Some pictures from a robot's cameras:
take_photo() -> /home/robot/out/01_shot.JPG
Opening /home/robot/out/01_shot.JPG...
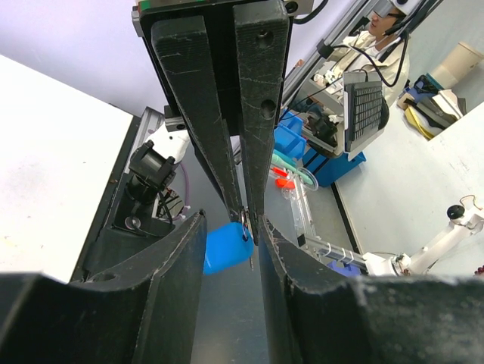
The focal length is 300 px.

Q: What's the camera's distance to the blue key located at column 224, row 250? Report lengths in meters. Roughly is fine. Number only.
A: 0.16
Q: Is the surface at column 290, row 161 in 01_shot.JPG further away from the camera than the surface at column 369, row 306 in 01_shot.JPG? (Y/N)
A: Y.
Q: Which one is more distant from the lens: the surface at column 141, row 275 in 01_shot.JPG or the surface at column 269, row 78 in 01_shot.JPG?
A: surface at column 269, row 78 in 01_shot.JPG
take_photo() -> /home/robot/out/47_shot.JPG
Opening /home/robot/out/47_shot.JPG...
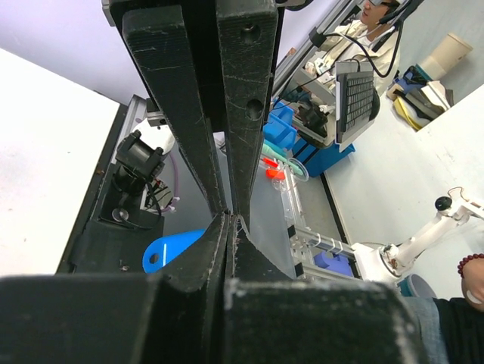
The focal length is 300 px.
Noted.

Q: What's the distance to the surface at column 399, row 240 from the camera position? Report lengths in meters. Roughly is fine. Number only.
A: 2.23
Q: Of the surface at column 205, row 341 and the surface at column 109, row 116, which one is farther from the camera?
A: surface at column 109, row 116
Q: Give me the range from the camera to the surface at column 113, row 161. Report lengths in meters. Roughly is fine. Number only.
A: 0.64
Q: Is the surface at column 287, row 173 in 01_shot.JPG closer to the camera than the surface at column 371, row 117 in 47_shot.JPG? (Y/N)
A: N.
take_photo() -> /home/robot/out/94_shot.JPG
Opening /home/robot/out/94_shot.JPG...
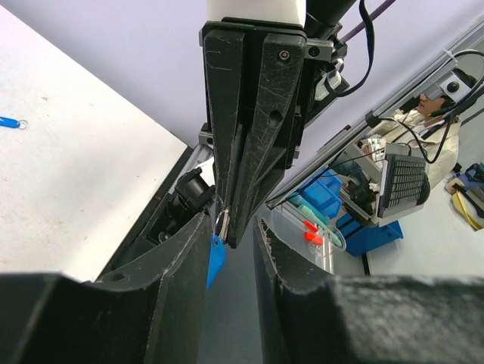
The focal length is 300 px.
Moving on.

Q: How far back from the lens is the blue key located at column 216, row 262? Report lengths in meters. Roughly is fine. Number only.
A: 0.17
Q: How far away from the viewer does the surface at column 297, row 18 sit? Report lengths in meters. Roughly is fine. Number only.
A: 0.16
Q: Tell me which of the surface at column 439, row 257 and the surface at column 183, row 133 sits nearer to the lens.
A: surface at column 183, row 133
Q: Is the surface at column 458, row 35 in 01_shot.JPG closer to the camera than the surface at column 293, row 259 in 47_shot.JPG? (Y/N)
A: N.
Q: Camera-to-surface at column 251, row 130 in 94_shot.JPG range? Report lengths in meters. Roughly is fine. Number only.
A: 0.17
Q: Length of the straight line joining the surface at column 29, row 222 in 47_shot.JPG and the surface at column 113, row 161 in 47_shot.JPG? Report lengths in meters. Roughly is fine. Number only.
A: 0.21
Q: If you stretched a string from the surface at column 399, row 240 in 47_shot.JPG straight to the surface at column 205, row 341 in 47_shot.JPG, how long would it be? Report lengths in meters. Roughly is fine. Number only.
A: 2.50
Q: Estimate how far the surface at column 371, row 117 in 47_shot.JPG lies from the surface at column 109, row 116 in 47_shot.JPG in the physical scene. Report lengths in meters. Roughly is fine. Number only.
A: 0.73
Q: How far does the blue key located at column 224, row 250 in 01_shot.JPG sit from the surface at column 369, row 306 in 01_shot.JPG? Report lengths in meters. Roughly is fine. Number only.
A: 0.13
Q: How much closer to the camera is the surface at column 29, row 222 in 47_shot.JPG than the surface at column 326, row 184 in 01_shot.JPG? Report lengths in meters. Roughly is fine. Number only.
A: 2.49
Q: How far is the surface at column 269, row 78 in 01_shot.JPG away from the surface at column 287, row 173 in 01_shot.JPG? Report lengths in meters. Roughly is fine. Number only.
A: 0.92
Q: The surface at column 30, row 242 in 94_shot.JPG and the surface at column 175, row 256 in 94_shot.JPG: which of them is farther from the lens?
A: surface at column 30, row 242 in 94_shot.JPG
